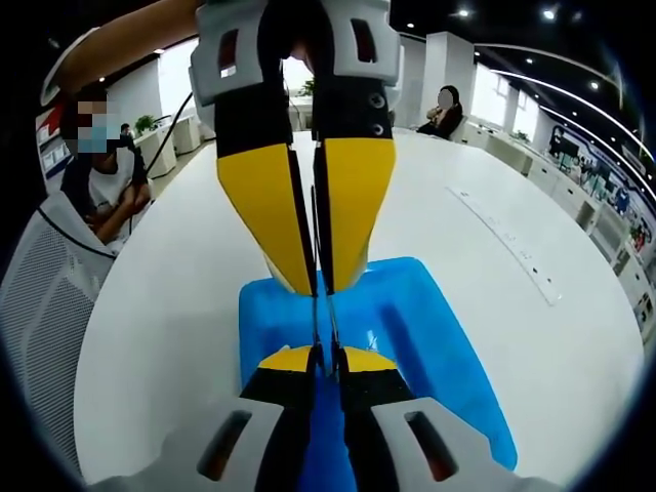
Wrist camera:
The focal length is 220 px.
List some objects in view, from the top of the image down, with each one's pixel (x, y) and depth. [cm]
- white cabinet: [186, 133], 289.1 cm
- white cabinet: [473, 135], 228.4 cm
- blue plastic tray: [397, 311], 16.8 cm

